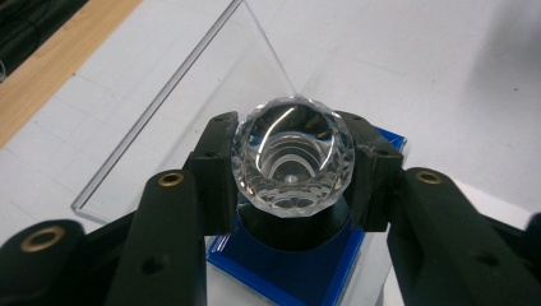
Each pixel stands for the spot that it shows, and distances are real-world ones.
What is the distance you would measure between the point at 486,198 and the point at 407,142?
61 millimetres

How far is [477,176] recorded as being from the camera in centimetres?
18.8

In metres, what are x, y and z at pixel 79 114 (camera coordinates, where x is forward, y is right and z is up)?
(0.252, -0.175, 0.036)

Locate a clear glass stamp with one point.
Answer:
(292, 156)

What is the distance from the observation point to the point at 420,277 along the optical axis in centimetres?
6.4

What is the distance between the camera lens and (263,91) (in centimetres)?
23.8

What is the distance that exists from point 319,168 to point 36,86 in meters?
0.346

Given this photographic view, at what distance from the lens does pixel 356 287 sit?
0.170 m

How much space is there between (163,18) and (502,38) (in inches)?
12.48

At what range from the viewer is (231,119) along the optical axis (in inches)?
4.23

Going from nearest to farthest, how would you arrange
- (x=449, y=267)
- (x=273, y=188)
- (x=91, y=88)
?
(x=449, y=267) → (x=273, y=188) → (x=91, y=88)

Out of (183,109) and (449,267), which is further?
(183,109)

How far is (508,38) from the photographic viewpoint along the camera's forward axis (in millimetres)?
231

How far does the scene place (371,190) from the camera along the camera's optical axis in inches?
3.32

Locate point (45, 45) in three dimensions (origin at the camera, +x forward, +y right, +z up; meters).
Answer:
(0.325, -0.266, 0.128)

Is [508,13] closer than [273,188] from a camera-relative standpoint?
No

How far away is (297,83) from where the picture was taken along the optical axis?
0.779ft
